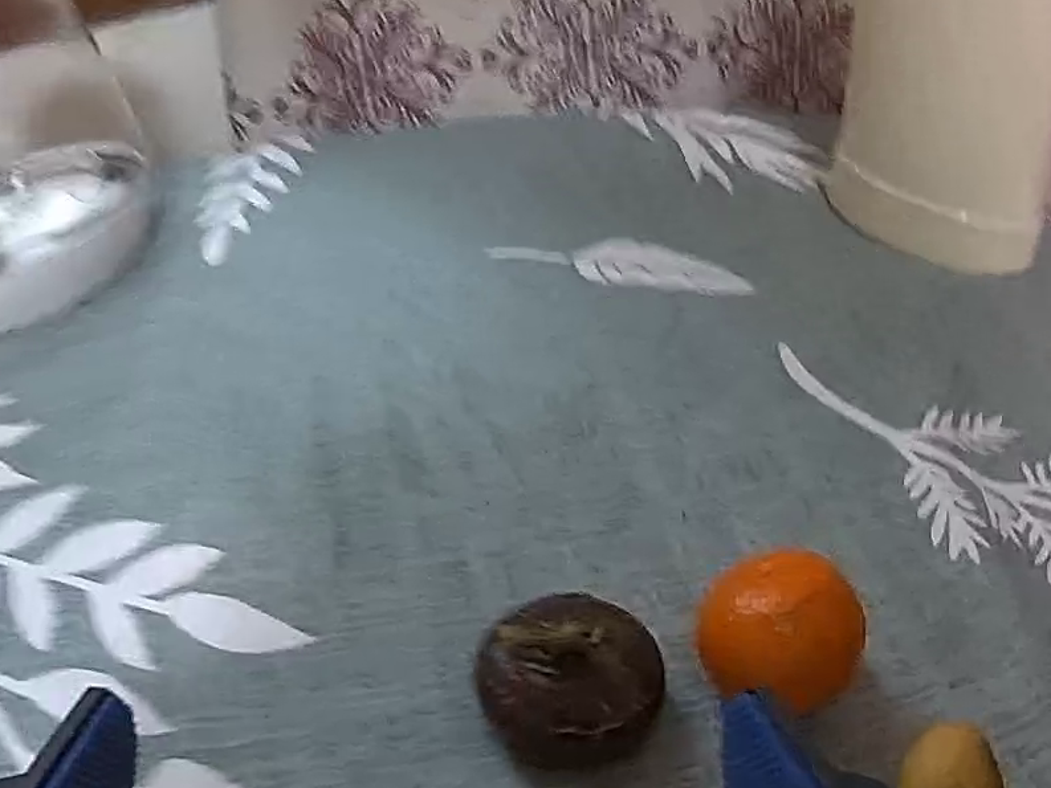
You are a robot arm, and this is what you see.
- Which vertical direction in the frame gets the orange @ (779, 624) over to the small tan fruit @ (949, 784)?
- Down
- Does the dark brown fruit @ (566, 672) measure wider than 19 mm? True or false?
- True
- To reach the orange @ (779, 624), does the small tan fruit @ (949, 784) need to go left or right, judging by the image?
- Left
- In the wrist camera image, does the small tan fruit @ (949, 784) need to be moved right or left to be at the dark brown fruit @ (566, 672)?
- Left
